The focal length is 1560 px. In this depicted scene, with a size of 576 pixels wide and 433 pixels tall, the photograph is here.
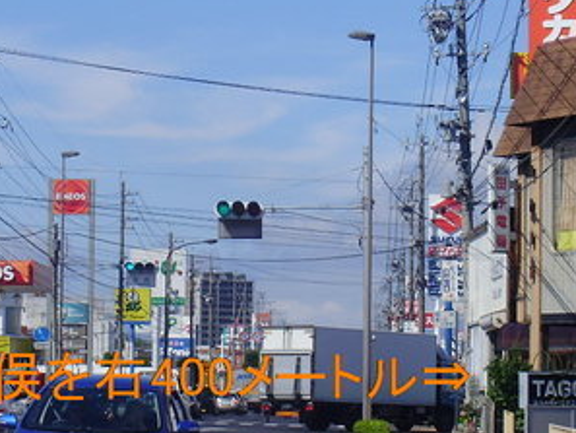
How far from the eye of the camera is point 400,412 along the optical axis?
53.7 meters

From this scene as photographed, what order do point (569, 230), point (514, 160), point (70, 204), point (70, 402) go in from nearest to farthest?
point (70, 402) < point (569, 230) < point (514, 160) < point (70, 204)

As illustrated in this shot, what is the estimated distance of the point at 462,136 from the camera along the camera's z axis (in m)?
37.1

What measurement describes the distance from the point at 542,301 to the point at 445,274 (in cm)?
3480

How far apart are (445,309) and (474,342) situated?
5877mm

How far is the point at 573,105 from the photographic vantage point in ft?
105

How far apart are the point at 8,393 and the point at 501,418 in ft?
47.3

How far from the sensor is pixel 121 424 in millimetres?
16509

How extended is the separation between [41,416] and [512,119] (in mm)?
19109

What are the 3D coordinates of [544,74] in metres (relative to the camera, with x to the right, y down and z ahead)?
(5.45, -3.02, 33.32)

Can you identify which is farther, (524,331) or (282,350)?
(282,350)

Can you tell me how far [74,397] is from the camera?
55.5 feet

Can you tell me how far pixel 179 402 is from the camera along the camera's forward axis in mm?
18308

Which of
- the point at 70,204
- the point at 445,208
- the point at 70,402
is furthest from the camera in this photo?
the point at 70,204

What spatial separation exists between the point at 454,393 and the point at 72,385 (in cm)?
3468

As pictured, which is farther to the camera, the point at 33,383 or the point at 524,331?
the point at 33,383

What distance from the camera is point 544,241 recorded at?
33.6m

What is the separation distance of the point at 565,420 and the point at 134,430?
445 inches

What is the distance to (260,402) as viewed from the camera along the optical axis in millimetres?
70776

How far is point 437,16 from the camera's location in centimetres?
4027

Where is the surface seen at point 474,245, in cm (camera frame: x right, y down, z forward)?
(699, 109, 5895)

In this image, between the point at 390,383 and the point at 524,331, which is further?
the point at 390,383

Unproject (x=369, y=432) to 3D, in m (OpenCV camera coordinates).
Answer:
(1.41, 3.74, 27.32)
